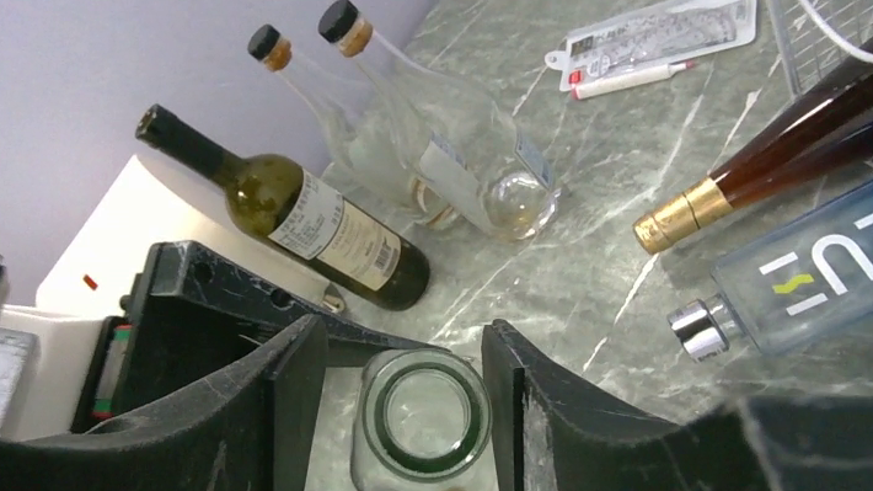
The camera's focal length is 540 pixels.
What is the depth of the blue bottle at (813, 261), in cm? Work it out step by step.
Real span ≈ 5.7 cm
Opposite edges: (794, 222), (845, 324)
Span in pixels = √((845 - 794)² + (324 - 222)²) = 114 px
Distance = focal length × real span / span in pixels = 540 × 5.7 / 114 = 27.0 cm
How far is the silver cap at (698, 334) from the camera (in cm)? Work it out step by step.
Real span ≈ 3.2 cm
Opposite edges: (683, 308), (712, 356)
Span in pixels = √((712 - 683)² + (356 - 308)²) = 56 px
Distance = focal length × real span / span in pixels = 540 × 3.2 / 56 = 30.9 cm
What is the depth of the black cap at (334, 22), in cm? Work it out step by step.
Real span ≈ 2.7 cm
Opposite edges: (322, 35), (352, 5)
Span in pixels = √((352 - 322)² + (35 - 5)²) = 42 px
Distance = focal length × real span / span in pixels = 540 × 2.7 / 42 = 34.7 cm
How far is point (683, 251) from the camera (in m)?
0.40
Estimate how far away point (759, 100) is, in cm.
41.1
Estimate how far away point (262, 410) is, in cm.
9.2
